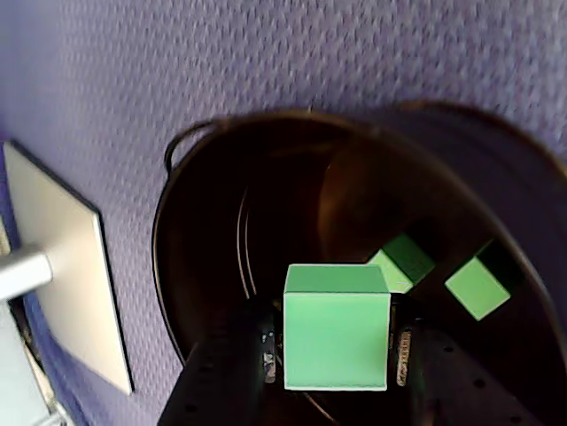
Between the spot at (221, 109) and the spot at (544, 137), the more distant from the lens is the spot at (221, 109).
A string stretched from the spot at (414, 95) to the spot at (221, 109) would measure 11.0 cm.
The Euclidean distance from the spot at (544, 137) to the spot at (407, 101) measures 6.2 cm.
